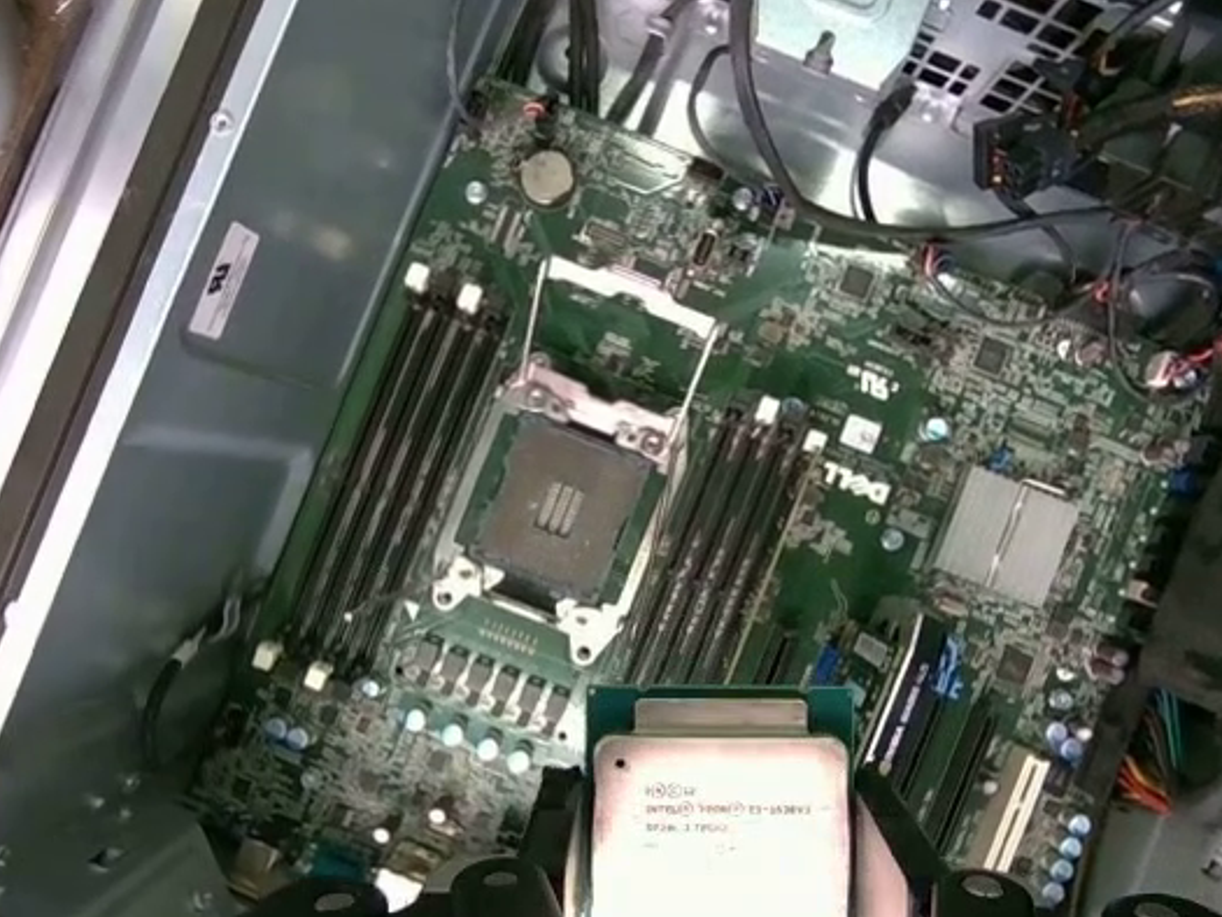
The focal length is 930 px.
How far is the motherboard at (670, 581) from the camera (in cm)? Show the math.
Physical size ≈ 31.1 cm
Edge pixels: (327, 447), (1116, 755)
Size in pixels = √((1116 − 327)² + (755 − 447)²) = 847 px
Depth = focal length × physical size ÷ size in pixels = 930 × 31.1 ÷ 847 = 34.1 cm
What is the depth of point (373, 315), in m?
0.34
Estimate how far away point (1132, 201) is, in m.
0.30
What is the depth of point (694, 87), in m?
0.36
